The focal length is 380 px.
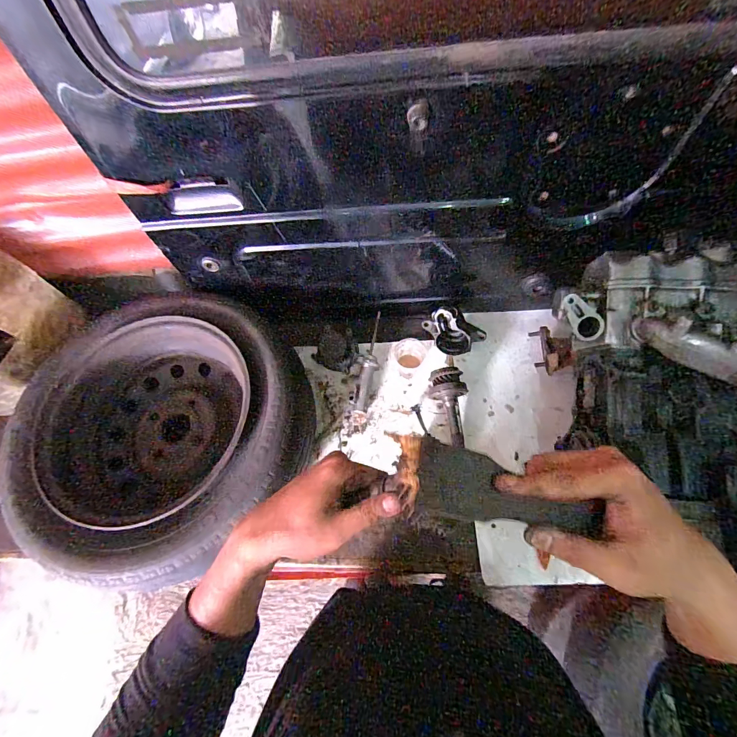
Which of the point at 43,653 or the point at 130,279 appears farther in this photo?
the point at 43,653

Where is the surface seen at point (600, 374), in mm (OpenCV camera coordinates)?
(359, 9, 587)

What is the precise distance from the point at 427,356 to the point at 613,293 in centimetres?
37.6

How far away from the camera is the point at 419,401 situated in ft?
2.69

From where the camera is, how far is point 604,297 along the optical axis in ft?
1.88

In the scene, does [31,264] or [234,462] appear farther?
[31,264]

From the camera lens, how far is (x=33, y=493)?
62.4cm

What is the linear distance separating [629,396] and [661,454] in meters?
0.09

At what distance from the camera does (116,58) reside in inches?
16.90

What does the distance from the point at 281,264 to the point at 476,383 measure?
475mm

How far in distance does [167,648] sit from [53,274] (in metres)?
0.81

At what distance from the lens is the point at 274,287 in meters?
0.74

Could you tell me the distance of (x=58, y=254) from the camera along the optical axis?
772mm

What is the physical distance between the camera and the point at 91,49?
16.29 inches

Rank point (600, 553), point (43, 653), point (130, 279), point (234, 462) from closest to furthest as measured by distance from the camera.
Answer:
point (600, 553), point (234, 462), point (130, 279), point (43, 653)

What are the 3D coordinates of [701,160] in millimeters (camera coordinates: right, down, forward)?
(467, -291, 531)

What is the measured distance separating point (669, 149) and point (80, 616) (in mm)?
2193

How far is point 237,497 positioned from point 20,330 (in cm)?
56.4

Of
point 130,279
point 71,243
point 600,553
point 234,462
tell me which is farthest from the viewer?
point 130,279

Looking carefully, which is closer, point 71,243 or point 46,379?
point 46,379

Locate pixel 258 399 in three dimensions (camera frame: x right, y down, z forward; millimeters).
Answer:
(-193, 55, 661)

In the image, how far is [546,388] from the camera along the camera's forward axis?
806 millimetres

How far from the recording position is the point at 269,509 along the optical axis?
314 millimetres
